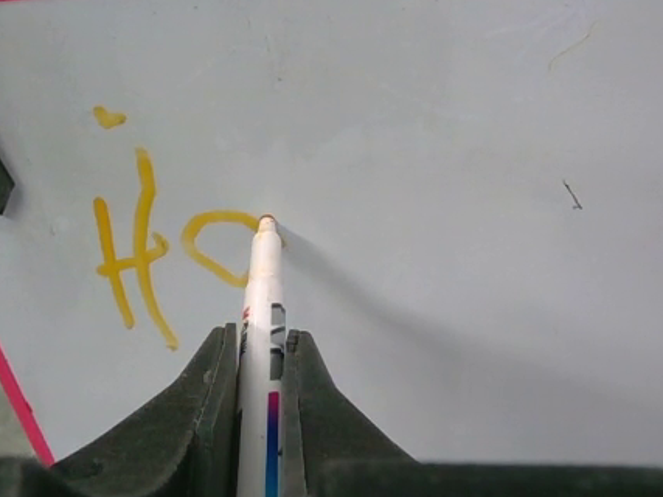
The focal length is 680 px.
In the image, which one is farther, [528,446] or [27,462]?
[528,446]

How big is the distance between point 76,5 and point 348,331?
0.376 ft

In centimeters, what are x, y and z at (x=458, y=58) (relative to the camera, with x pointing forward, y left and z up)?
(15.4, -2.8, 4.3)

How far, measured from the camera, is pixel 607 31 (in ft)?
0.497

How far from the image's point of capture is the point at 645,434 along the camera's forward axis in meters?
0.233

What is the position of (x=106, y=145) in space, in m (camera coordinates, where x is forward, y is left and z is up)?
(0.164, 0.056, 0.026)

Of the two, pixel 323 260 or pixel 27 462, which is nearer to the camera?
pixel 27 462

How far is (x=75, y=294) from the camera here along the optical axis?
193 mm

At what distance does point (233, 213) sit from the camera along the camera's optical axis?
0.177 m

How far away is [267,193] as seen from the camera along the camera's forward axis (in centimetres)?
17.3

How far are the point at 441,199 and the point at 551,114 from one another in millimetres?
33

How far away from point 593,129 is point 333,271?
0.075 m

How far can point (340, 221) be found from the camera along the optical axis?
0.179 meters

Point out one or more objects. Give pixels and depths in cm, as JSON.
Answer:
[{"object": "whiteboard", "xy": [551, 201], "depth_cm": 17.7}, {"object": "white marker", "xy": [260, 357], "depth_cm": 11.9}]

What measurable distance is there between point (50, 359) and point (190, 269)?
0.061 meters

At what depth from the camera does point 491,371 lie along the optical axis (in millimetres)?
214

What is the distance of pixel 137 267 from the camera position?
0.188 meters

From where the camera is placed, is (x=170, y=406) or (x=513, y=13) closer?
(x=170, y=406)
